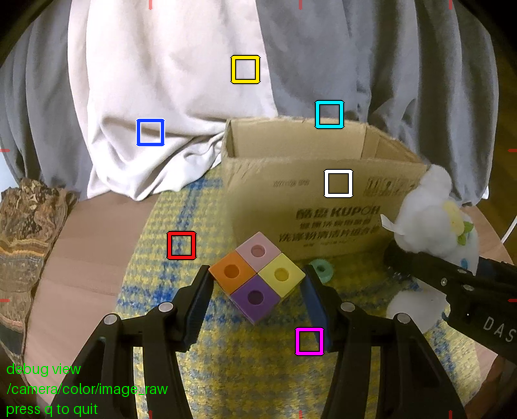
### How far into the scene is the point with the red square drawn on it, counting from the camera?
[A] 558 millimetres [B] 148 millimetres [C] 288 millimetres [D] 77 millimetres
C

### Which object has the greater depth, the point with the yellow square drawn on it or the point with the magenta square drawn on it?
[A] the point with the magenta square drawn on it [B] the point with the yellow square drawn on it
B

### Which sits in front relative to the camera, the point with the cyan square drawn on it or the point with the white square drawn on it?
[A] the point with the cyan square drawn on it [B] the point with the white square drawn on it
B

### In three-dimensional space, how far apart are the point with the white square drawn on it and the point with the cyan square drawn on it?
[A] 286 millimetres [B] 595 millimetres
A

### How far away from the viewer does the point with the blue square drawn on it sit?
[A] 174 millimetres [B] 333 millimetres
B

